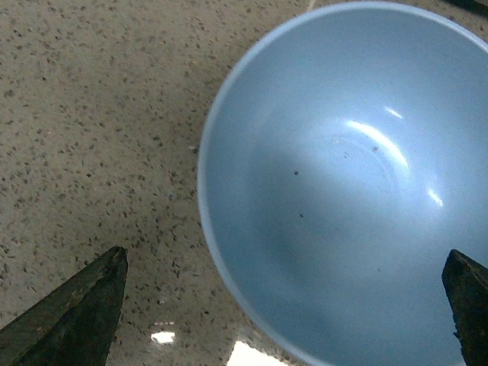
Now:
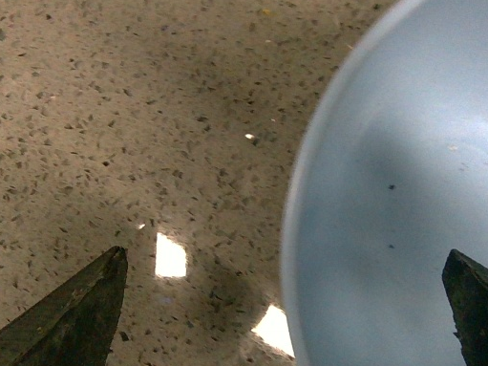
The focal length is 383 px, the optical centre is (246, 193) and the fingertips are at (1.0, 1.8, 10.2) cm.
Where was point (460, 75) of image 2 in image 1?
[325, 91]
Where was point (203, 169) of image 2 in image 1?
[160, 173]
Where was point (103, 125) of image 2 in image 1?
[86, 148]
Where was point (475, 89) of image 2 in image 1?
[341, 99]
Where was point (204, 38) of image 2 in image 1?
[153, 84]
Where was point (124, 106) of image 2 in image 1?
[100, 134]
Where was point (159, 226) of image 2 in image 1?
[130, 216]
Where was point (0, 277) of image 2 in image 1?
[13, 265]
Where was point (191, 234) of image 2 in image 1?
[154, 220]
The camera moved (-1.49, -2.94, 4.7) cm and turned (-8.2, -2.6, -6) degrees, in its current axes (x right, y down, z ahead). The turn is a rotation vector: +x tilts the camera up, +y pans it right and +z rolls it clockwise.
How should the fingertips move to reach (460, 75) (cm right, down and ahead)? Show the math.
Same point in image 1: (325, 91)
Lens distortion: small
With the camera's turn undone = (325, 91) rotated by (8.2, 2.6, 6) degrees = (362, 39)
Disparity in x = 362 - 460 = -98 px
Pixels from centre = 362 - 246 = 116 px
Depth = (focal length * move right - pixels from centre * move ahead) / disparity = (383 * (-1.49) - 116 * 4.7) / (-98) = (-570.67 - 545.2) / (-98) = -1115.87 / (-98) = 11.4 cm
Right of the camera: about 6.5 cm
Down from the camera: about -3.6 cm
From the fingertips = (right, down, depth) - fingertips = (6.5, -3.6, 11.4) - (1.0, 1.8, 10.2) = (5.5, -5.4, 1.2) cm
Would closing now pinch that exact spot? no
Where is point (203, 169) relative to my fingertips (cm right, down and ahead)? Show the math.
Same point in image 1: (160, 173)
Lens distortion: small
With the camera's turn undone = (160, 173) rotated by (8.2, 2.6, 6) degrees = (182, 110)
Disparity in y = 110 - 169 = -59 px
Pixels from centre = 110 - 193 = -83 px
Depth = (focal length * move down - pixels from centre * move ahead) / disparity = (383 * (-2.94) - (-83) * 4.7) / (-59) = (-1126.02 - (-390.1)) / (-59) = -735.92 / (-59) = 12.5 cm
Right of the camera = (x - centre x) * depth / focal length = (203 - 246) * 12.5 / 383 = -1.4 cm
Down from the camera = (y - centre y) * depth / focal length = (169 - 193) * 12.5 / 383 = -0.8 cm
From the fingertips = (right, down, depth) - fingertips = (-1.4, -0.8, 12.5) - (1.0, 1.8, 10.2) = (-2.4, -2.6, 2.3) cm
Would closing now pinch that exact spot? no
